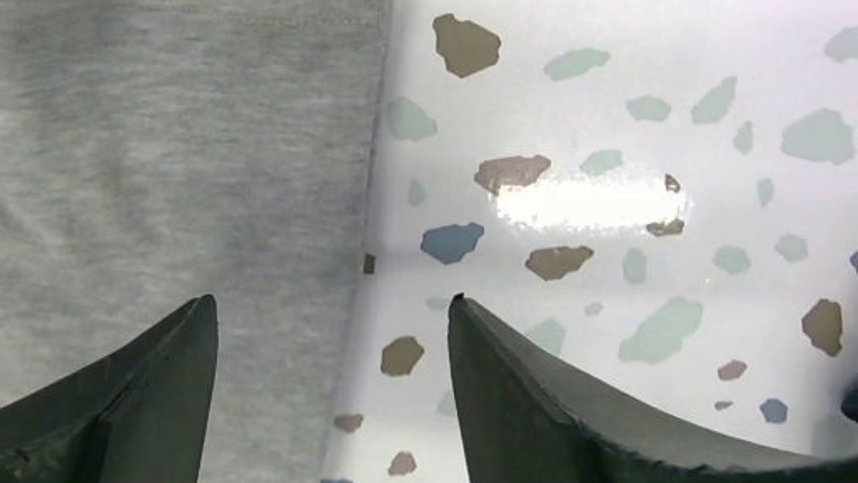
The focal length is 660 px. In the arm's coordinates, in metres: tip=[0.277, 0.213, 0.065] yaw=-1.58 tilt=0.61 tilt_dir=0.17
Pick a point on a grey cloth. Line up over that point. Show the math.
Grey cloth: at (87, 49)
Spot straight below the gripper: (354, 249)
Offset right in the image ≈ -0.077 m
Offset up in the image ≈ 0.057 m
Image right, in the arm's axes = (cos(yaw), sin(yaw)) = (cos(-1.58), sin(-1.58)) = (-0.009, -1.000)
Image up, in the arm's axes = (-sin(yaw), cos(yaw)) = (1.000, -0.009)
Move = offset right × image right + offset up × image up = -0.077 × (-0.009, -1.000) + 0.057 × (1.000, -0.009) = (0.058, 0.076) m
Target = tip + move = (0.277, 0.213) + (0.058, 0.076) = (0.335, 0.289) m
Length of the move = √(0.058² + 0.076²) = 0.096 m
Lined up before moving (within 0.02 m)? 0.096 ≥ 0.02, so no
